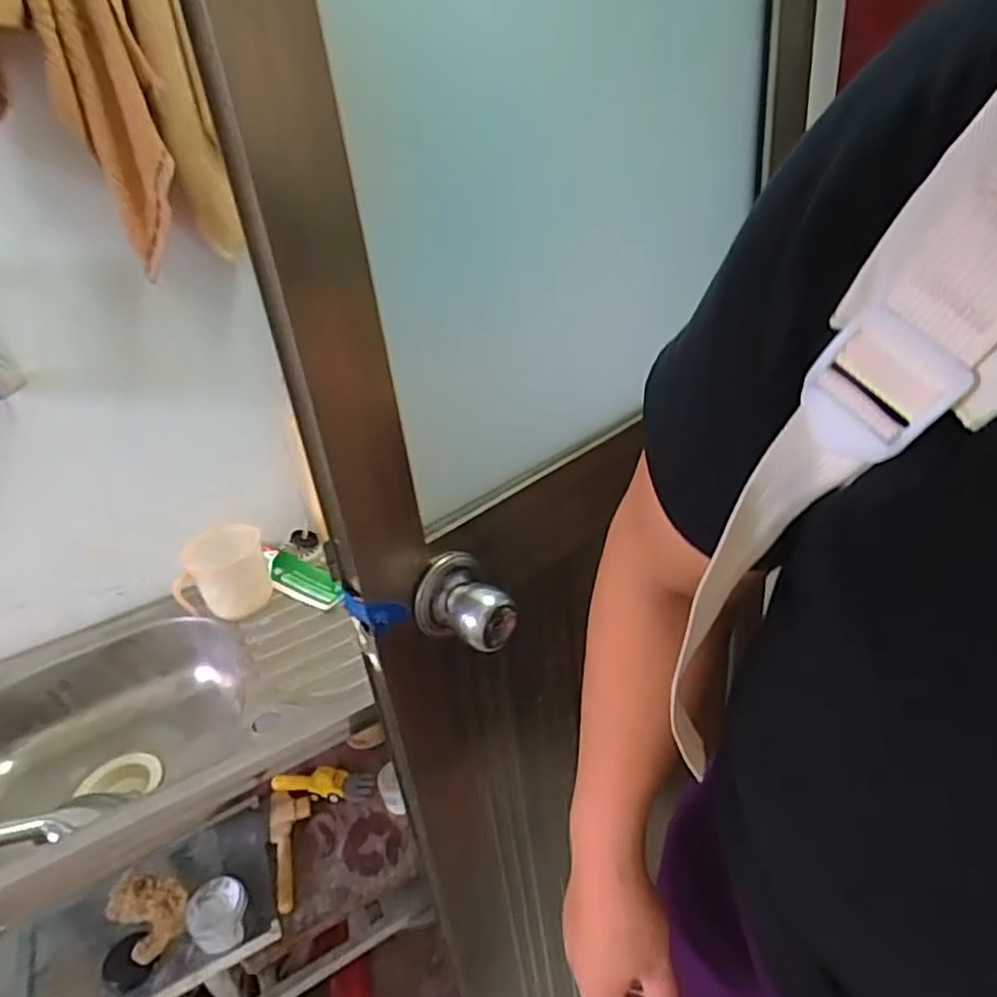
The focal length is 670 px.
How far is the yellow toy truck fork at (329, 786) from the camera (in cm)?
101.7
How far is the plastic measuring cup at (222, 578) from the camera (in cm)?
89.7
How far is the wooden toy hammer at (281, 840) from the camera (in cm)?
94.3
